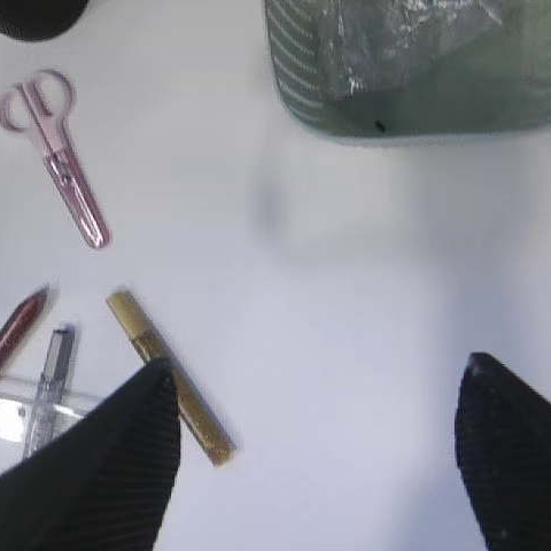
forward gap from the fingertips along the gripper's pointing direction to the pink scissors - 27.4 cm.
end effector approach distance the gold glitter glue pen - 18.0 cm.
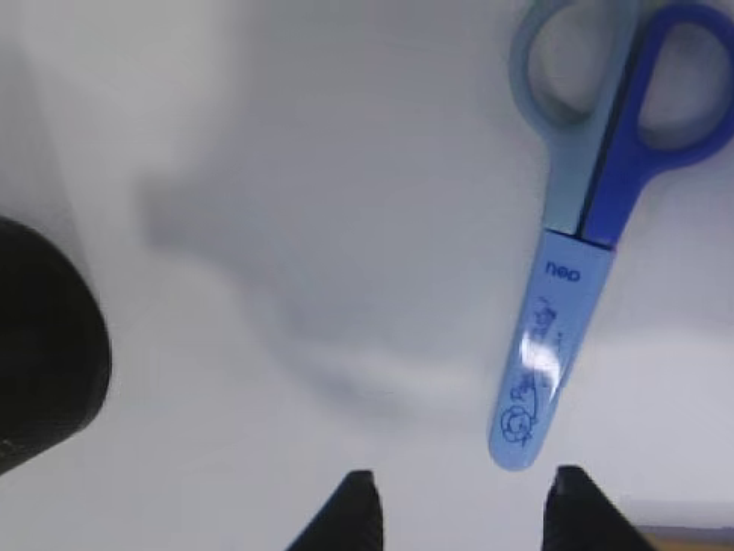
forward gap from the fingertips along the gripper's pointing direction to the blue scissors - 7.2 cm.
